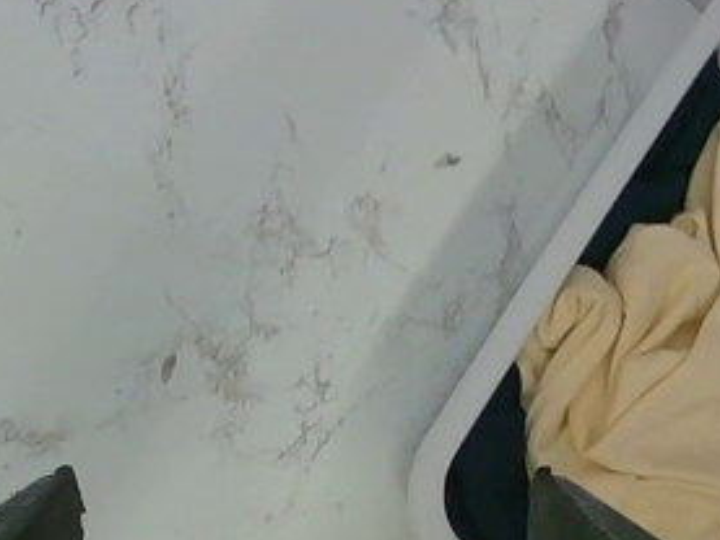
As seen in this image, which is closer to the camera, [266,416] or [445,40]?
[266,416]

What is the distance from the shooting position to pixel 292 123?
49.5 centimetres

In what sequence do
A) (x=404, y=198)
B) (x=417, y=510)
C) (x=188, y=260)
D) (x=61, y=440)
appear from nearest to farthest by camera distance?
(x=417, y=510), (x=61, y=440), (x=188, y=260), (x=404, y=198)

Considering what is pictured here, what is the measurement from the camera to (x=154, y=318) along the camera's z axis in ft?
1.492

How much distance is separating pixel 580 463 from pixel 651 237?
0.107 m

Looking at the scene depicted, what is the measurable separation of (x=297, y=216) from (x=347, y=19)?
0.342 feet

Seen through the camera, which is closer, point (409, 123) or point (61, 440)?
point (61, 440)

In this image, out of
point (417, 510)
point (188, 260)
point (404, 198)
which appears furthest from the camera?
point (404, 198)

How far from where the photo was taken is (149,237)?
460 millimetres

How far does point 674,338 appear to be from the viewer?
467 mm

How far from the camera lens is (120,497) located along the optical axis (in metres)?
0.436

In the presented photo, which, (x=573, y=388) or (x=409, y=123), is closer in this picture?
(x=573, y=388)

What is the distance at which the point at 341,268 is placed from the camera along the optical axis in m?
0.492

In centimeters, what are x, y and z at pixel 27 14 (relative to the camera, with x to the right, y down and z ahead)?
(-14.8, -11.3, 45.6)

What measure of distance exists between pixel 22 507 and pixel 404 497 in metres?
0.373

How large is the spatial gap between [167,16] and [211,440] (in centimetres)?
19.7

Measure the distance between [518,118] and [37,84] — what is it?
0.795 ft

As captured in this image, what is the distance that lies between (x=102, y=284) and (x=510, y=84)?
238 mm

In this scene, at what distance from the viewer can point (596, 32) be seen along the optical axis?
0.570 m

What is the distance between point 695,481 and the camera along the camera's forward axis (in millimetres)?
460

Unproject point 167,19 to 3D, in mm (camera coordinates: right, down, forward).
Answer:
(-90, -116, 480)

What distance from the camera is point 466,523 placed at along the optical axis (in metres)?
0.433

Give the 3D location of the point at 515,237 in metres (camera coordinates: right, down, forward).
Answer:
(0.080, -0.016, 0.531)
